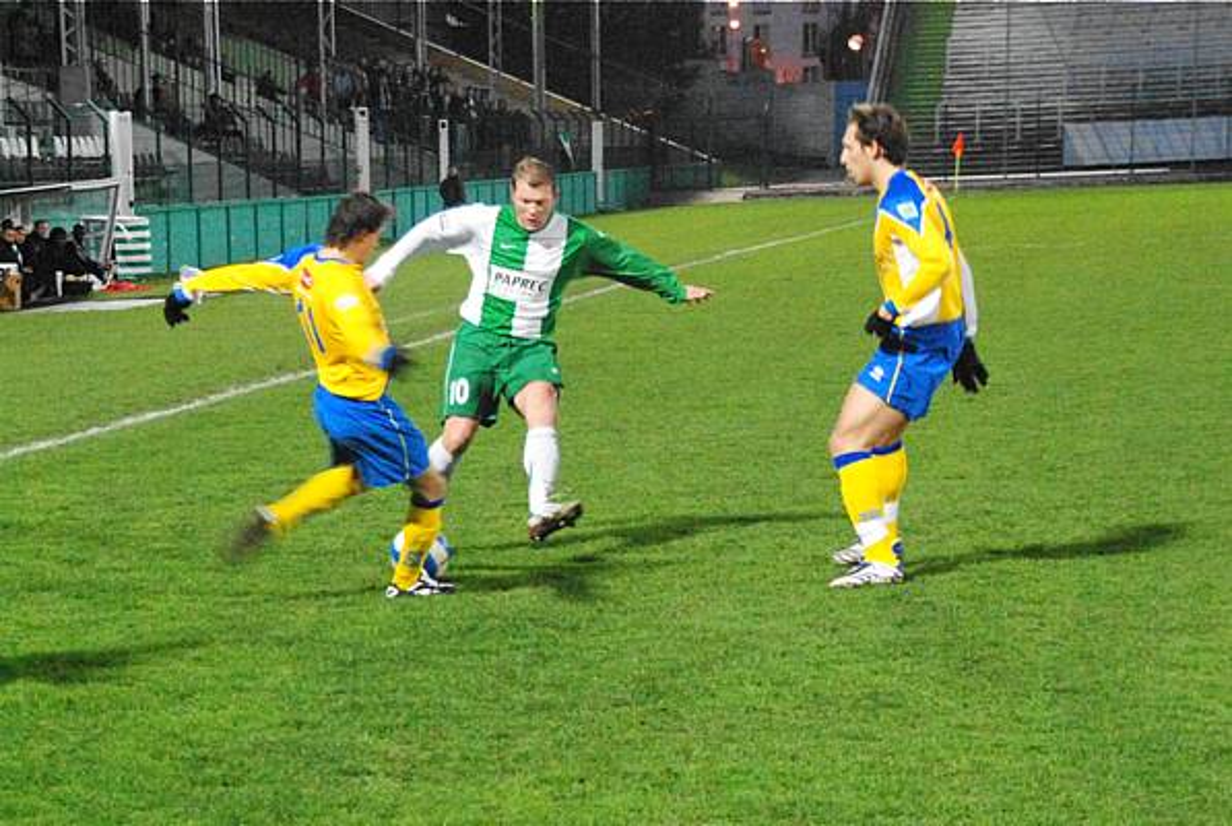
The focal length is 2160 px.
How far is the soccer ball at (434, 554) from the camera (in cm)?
919.5
